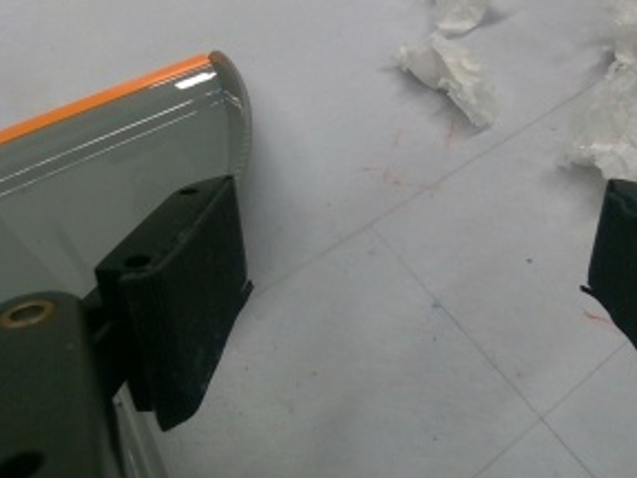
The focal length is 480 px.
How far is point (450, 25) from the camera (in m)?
0.246
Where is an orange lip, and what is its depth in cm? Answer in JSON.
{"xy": [195, 63], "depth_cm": 23.7}
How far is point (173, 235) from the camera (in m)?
0.081
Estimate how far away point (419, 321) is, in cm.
16.8
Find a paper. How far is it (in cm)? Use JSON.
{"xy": [443, 65], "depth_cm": 21.5}
